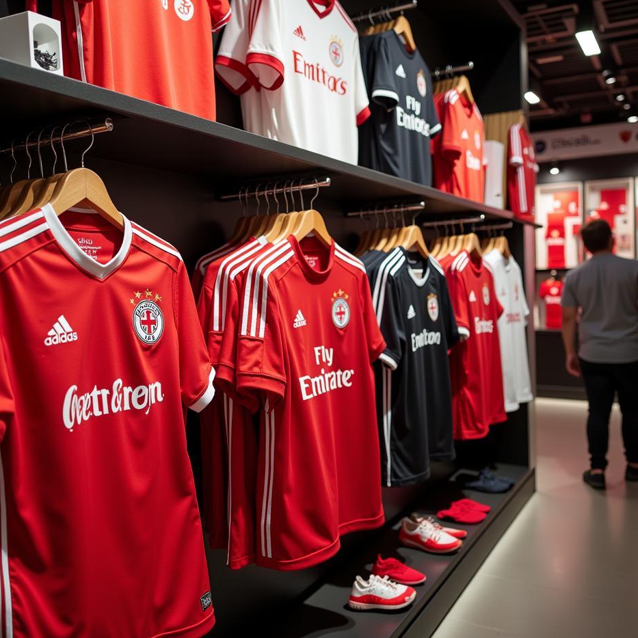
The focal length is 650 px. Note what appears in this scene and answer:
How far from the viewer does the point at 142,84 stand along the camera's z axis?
1695mm

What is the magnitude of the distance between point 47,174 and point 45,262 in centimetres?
54

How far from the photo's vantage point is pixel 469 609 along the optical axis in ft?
9.65

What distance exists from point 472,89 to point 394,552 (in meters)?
3.25

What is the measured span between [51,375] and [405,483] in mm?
1679

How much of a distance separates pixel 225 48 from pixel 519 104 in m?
2.97

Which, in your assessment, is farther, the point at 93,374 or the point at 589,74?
the point at 589,74

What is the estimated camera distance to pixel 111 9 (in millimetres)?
1592

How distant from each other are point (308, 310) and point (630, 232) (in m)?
7.52

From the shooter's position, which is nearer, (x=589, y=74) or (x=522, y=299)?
(x=522, y=299)

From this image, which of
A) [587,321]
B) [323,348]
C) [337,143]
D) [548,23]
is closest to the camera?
[323,348]

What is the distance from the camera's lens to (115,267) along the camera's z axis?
1.38 m

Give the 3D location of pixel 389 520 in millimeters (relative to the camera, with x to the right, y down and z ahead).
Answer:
(380, 1086, 3529)

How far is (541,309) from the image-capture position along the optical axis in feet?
28.5

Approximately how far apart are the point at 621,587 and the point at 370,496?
5.56ft

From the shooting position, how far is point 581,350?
4761 millimetres

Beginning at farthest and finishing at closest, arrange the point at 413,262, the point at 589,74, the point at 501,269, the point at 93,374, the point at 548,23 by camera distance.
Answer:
the point at 589,74, the point at 548,23, the point at 501,269, the point at 413,262, the point at 93,374

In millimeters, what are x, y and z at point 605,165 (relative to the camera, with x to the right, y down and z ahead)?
(3653, -1954, 8333)

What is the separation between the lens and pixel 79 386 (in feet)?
4.26

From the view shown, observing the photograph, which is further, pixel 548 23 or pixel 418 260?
pixel 548 23

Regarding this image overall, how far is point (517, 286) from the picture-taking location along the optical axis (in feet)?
13.8

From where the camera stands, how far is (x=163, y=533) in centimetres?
148

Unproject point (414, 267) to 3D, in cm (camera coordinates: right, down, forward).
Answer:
(43, -24, 296)
